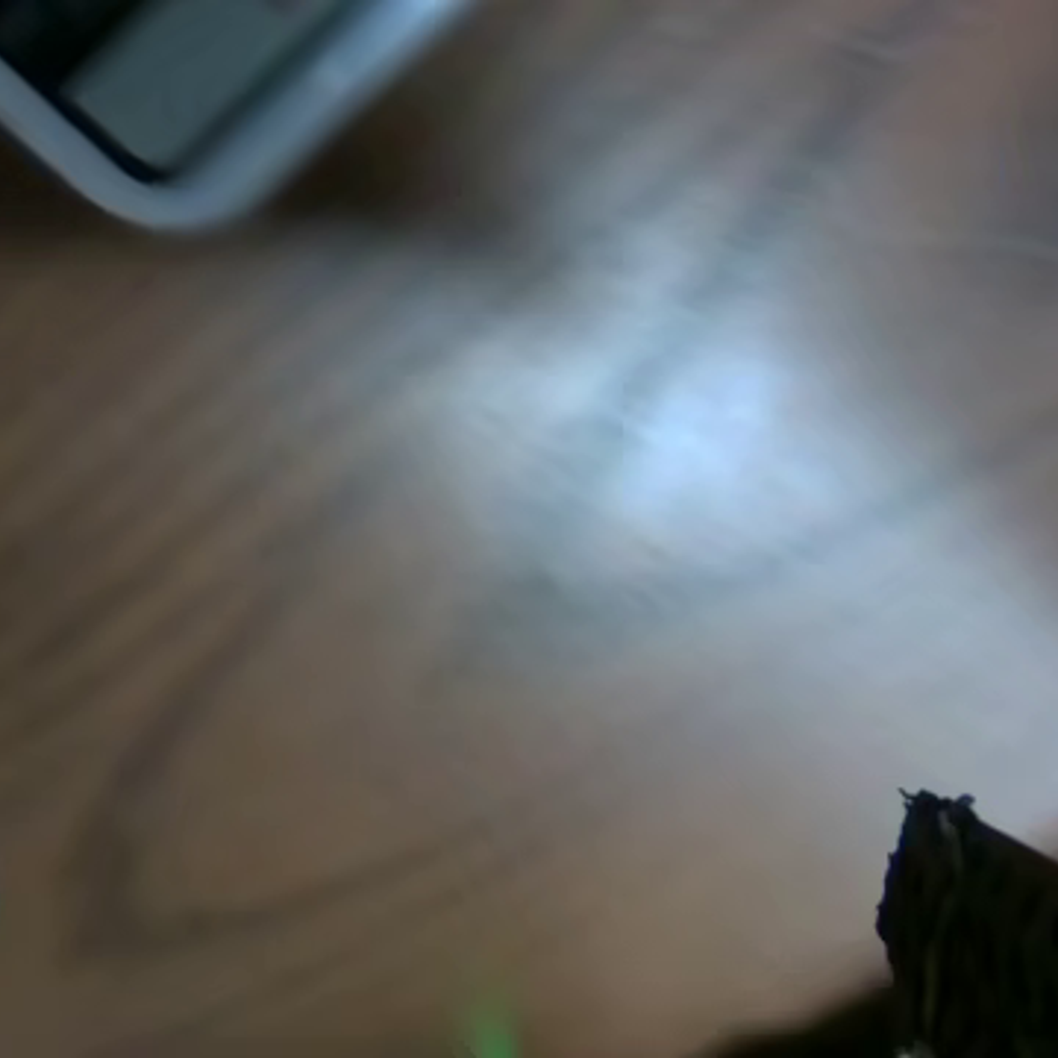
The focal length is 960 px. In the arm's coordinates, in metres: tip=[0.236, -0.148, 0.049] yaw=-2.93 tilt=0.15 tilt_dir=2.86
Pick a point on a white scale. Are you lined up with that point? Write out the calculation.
White scale: pixel (171, 98)
Where the gripper would land: (383, 540)
Error right in the image ≈ -0.023 m
Error up in the image ≈ 0.066 m
Image right, in the arm's axes = (cos(yaw), sin(yaw)) = (cos(-2.93), sin(-2.93)) = (-0.978, -0.210)
Image up, in the arm's axes = (-sin(yaw), cos(yaw)) = (0.210, -0.978)
Move = error right × image right + error up × image up = -0.023 × (-0.978, -0.210) + 0.066 × (0.210, -0.978) = (0.036, -0.060) m
New position = tip + move = (0.236, -0.148) + (0.036, -0.060) = (0.272, -0.208) m
Length of the move = √(0.036² + (-0.060)²) = 0.070 m
Lined up (within 0.02 m)? 0.070 ≥ 0.02, so no
